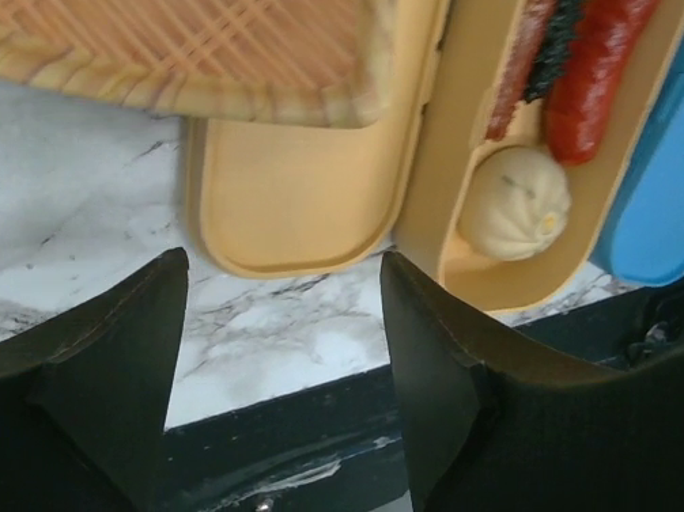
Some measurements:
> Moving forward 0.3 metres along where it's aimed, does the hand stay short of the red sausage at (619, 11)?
No.
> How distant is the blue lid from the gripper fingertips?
Approximately 0.243 metres.
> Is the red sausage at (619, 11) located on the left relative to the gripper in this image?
No.
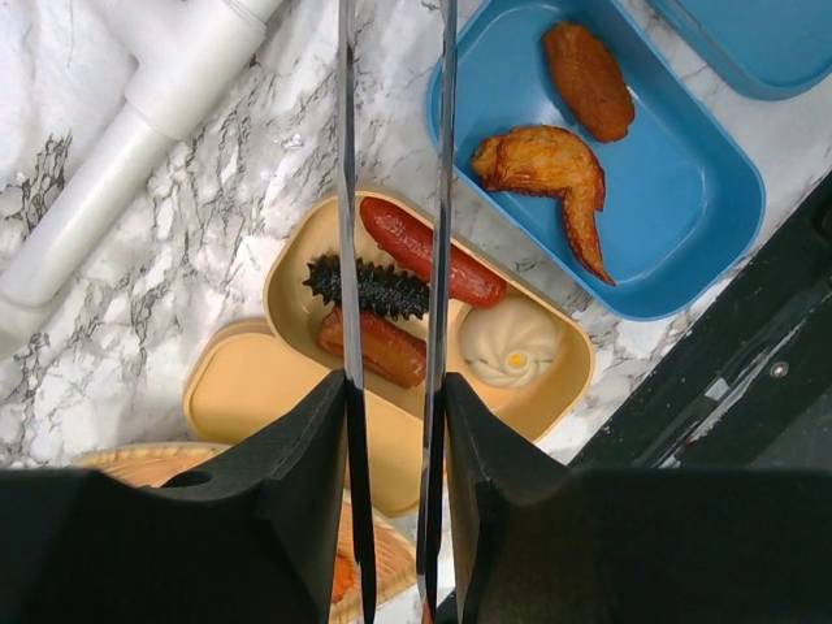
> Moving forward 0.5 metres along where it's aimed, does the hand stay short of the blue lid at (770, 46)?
No.
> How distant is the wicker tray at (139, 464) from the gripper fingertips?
Approximately 0.247 metres.
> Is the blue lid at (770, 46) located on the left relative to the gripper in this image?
No.
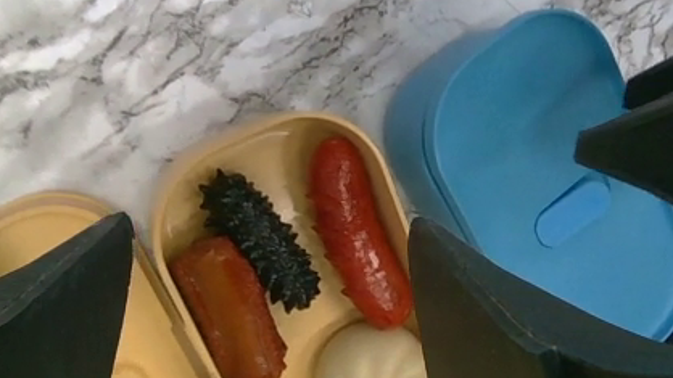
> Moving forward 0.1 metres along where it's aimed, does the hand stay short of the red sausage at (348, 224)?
No.
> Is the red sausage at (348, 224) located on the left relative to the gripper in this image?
No.
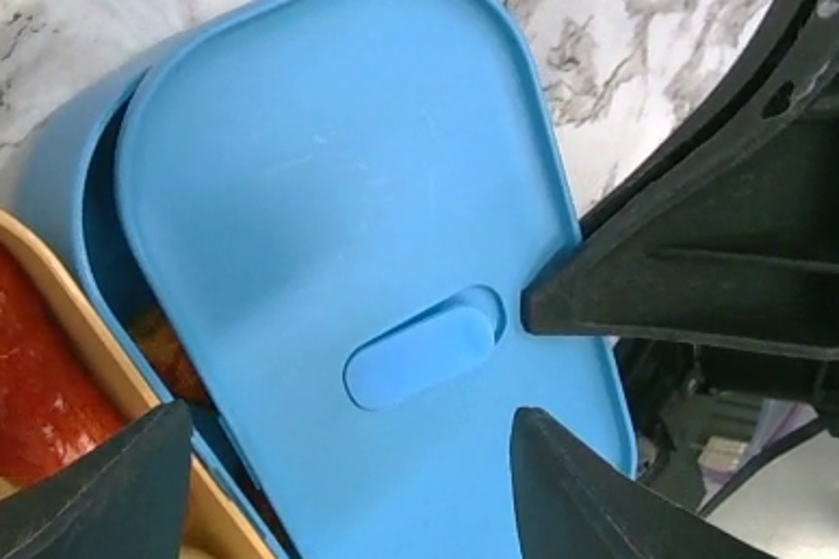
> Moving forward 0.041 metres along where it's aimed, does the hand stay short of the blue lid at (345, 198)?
Yes.
